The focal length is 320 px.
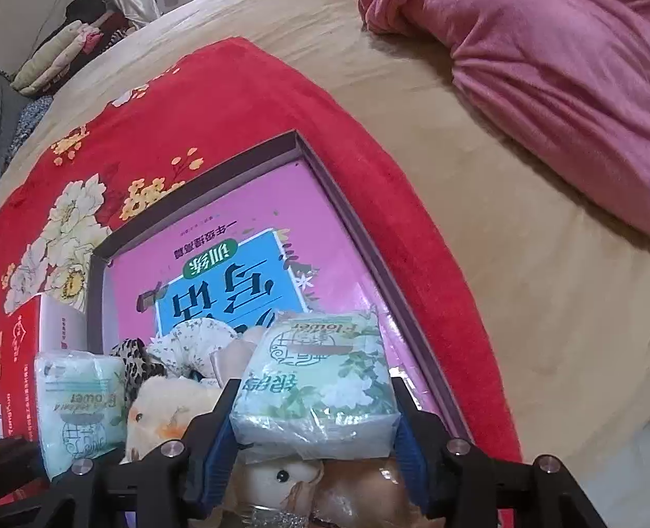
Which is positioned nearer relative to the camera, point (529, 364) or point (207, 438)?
point (207, 438)

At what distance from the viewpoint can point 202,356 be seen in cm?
17.6

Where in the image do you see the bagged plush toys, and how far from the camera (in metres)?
(289,481), 0.094 metres

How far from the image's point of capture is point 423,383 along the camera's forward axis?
0.165 meters

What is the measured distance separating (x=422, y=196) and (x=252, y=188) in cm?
14.0

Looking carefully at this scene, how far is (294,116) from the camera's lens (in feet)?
1.014

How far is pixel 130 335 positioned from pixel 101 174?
0.952 feet

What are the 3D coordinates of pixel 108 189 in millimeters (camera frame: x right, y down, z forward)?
(-284, -108, 348)

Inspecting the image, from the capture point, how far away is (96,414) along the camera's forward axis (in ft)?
0.401

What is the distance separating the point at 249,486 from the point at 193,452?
39 mm

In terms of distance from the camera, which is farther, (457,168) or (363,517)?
(457,168)

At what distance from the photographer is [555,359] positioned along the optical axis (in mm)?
161

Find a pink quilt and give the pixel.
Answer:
(555, 68)

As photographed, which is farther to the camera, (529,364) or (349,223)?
(349,223)

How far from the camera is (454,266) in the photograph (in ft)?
0.615

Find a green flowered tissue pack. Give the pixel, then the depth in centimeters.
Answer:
(321, 371), 11.0 centimeters

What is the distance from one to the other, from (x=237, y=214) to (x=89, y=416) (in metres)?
0.188

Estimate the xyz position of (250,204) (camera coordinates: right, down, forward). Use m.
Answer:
(-0.061, -0.050, 0.258)

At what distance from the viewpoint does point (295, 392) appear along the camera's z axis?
101mm

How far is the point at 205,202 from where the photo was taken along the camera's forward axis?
0.268 m
